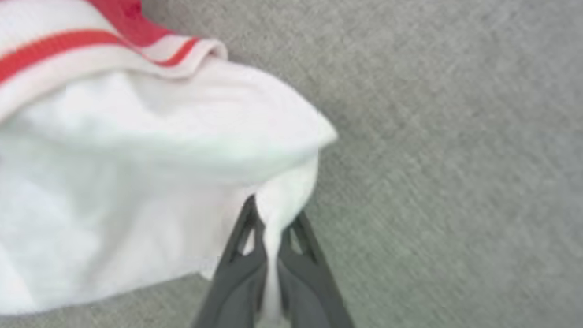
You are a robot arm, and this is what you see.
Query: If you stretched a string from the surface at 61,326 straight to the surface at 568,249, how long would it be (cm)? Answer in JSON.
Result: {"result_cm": 16.6}
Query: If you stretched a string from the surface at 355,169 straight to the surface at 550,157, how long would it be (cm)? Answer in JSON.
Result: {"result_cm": 6.2}
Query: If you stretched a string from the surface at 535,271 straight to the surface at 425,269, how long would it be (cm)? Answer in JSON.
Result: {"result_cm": 3.7}
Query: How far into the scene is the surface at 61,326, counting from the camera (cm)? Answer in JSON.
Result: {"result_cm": 11.5}
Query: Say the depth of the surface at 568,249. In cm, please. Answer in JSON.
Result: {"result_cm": 12.5}
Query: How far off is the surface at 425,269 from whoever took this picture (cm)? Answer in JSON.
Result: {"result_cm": 12.1}
